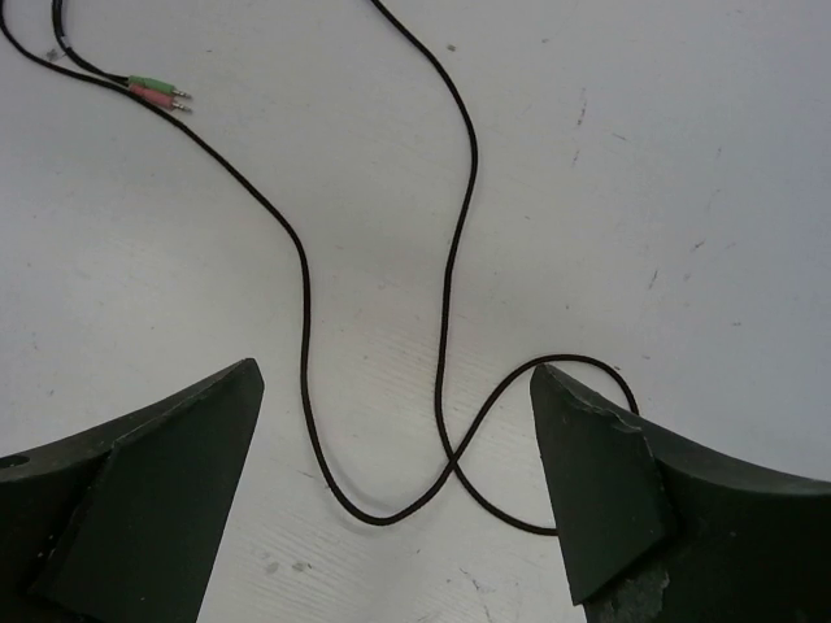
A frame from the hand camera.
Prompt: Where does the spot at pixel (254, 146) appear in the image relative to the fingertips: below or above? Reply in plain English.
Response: In the image, the spot at pixel (254, 146) is above the fingertips.

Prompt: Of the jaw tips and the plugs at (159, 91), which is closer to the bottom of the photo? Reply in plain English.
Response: The jaw tips are nearer the bottom of the photo than the plugs at (159, 91).

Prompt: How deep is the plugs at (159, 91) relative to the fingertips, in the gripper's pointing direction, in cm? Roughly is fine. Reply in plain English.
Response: 28 centimetres along the approach axis.

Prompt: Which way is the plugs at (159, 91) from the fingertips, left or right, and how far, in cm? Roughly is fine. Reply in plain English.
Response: Should be 18 centimetres left.

